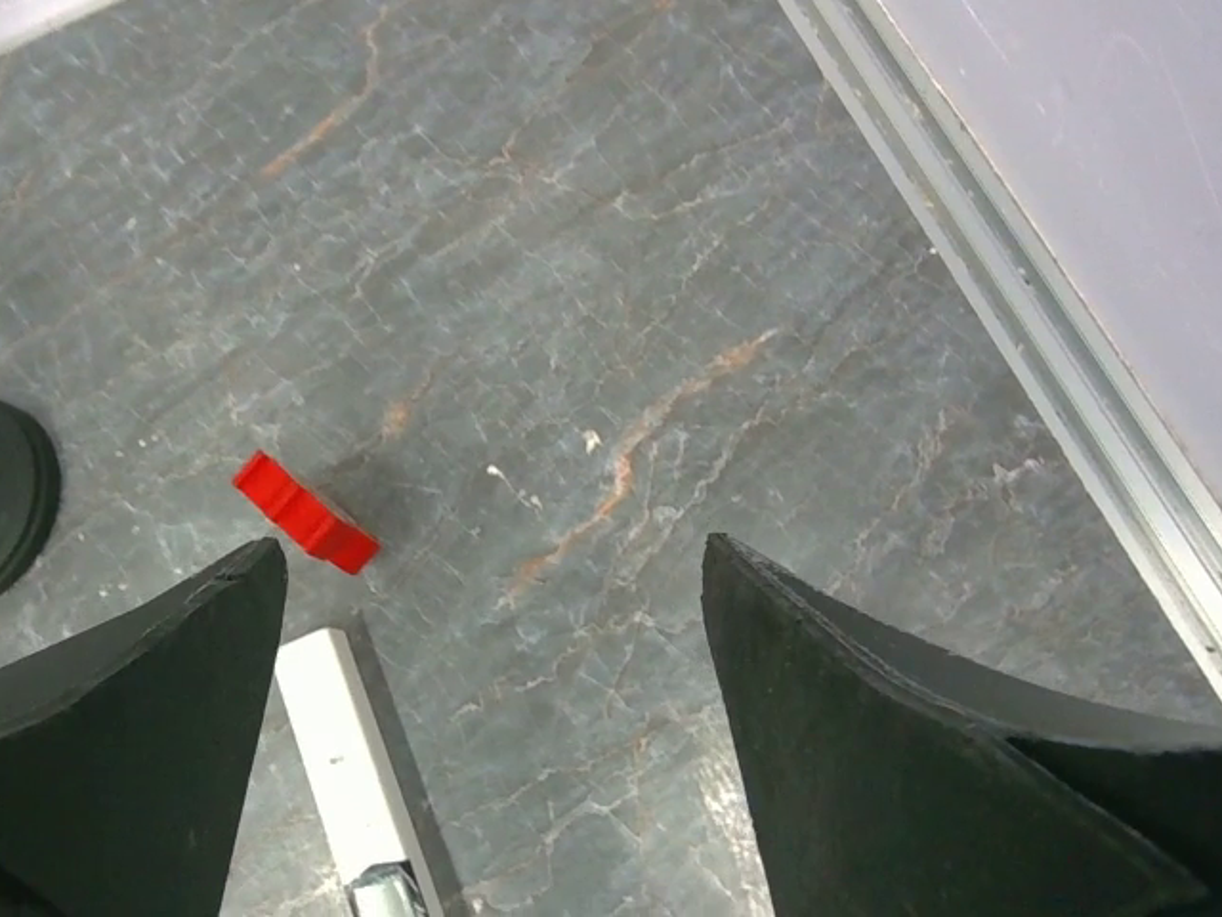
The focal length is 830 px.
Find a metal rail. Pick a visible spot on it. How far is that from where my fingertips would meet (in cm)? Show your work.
Where the fingertips would meet: at (490, 556), depth: about 14.9 cm
Metal rail: at (1030, 325), depth: about 37.0 cm
Ahead = object depth - fingertip depth = 37.0 - 14.9 = 22.1 cm
Right of the fingertips: about 24.2 cm
Down from the fingertips: about -7.8 cm
Distance = sqrt(ahead^2 + right^2 + down^2) = sqrt(22.1^2 + 24.2^2 + (-7.8)^2) = 33.7 cm
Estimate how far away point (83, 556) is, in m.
0.41
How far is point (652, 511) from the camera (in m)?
0.37
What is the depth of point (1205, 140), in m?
0.30
